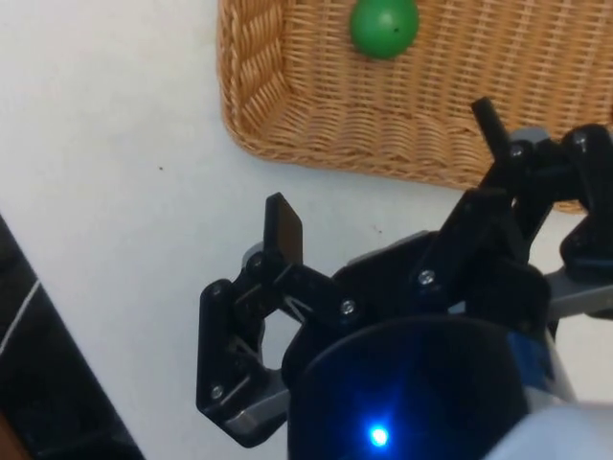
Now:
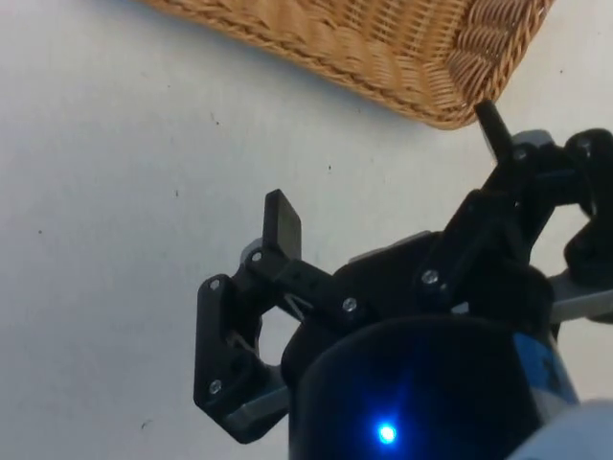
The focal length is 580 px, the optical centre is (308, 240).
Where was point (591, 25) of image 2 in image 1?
out of view
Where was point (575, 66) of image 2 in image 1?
out of view
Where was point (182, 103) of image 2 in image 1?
[346, 221]
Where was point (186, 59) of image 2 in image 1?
[343, 185]
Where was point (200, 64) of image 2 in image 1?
[356, 187]
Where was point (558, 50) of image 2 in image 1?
out of view
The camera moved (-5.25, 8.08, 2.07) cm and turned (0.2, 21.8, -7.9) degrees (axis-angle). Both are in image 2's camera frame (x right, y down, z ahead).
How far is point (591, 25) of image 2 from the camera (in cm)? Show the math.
Match in image 1: out of view, so can't triangulate
Depth by eye: about 44.0 cm
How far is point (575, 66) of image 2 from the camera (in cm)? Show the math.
Match in image 1: out of view, so can't triangulate
Depth by eye: about 45.4 cm
